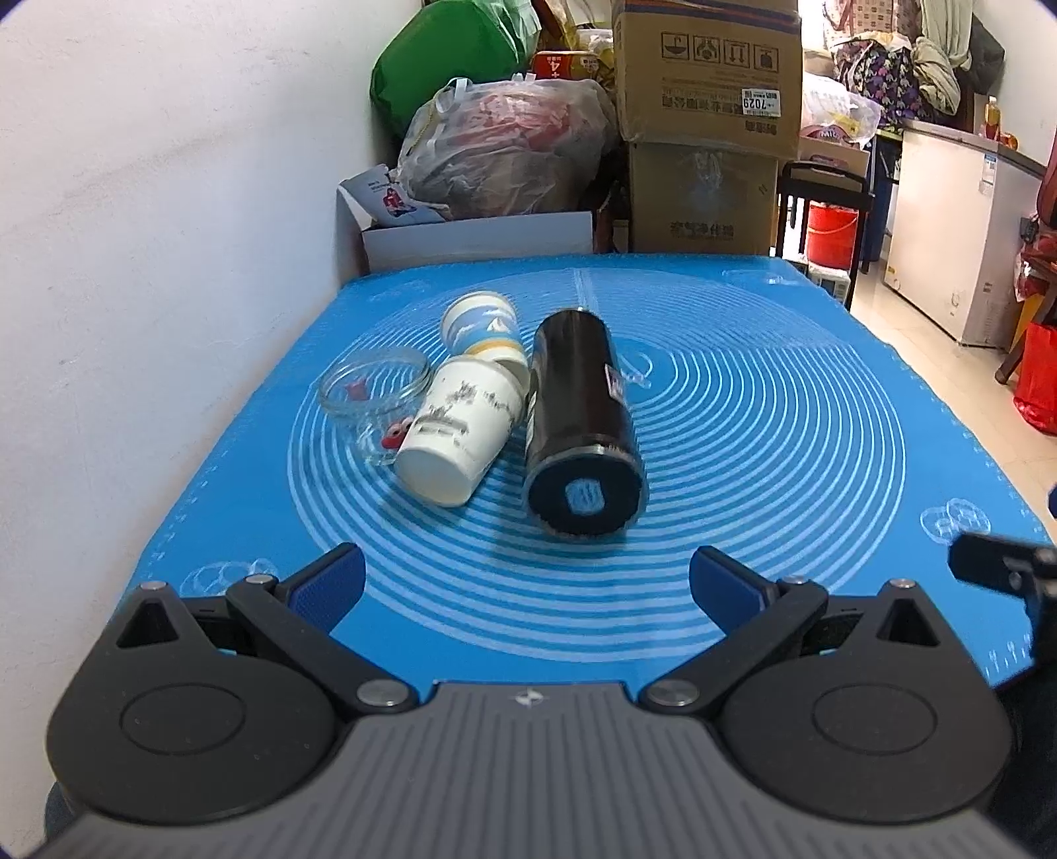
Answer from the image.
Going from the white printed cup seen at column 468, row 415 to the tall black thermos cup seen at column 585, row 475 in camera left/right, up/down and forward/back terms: 7 cm to the right, 3 cm down and 4 cm back.
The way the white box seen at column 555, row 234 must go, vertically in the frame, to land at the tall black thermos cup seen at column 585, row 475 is down.
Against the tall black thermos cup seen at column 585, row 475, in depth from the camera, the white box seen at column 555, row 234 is farther.
